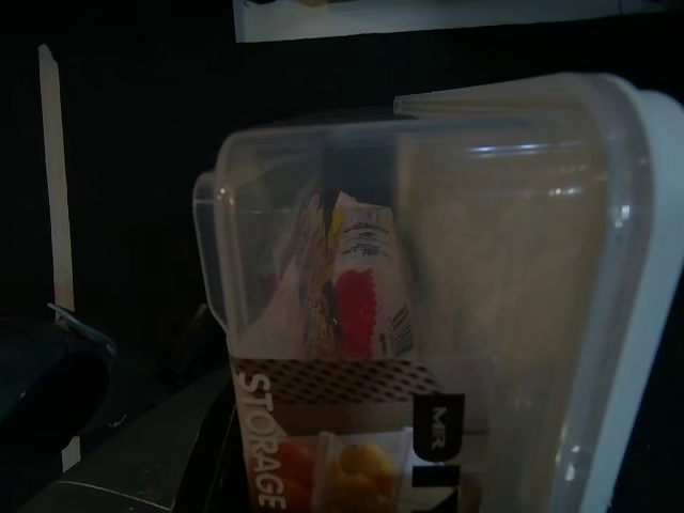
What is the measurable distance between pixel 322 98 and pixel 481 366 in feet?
2.024

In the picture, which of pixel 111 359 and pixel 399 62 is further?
pixel 399 62

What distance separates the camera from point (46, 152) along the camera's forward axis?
0.669 meters

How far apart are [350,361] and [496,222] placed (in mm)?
45

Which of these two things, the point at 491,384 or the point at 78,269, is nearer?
the point at 491,384

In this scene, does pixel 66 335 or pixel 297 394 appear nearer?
pixel 297 394

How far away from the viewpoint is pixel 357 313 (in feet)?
0.234

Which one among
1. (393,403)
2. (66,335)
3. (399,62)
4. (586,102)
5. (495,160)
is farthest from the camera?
(399,62)

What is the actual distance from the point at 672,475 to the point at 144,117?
93.3cm

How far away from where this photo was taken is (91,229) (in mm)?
667

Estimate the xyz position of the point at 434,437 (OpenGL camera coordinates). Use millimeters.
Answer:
(14, -29, -65)

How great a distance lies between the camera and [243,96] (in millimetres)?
643

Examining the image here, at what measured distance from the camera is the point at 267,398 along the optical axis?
2.58 inches

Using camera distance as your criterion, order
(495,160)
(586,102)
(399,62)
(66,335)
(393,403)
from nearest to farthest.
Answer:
1. (393,403)
2. (495,160)
3. (586,102)
4. (66,335)
5. (399,62)

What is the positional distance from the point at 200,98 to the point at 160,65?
8.1 centimetres

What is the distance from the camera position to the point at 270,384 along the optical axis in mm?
66

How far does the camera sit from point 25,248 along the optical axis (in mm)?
677

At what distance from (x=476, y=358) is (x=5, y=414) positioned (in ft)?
1.066

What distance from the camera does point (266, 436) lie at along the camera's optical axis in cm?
6.5

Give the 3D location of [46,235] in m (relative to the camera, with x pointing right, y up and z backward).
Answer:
(-0.465, 0.024, -0.672)

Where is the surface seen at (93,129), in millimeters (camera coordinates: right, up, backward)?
(-385, 188, -662)

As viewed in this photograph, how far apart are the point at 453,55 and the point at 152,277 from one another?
557 mm

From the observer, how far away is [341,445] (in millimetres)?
66
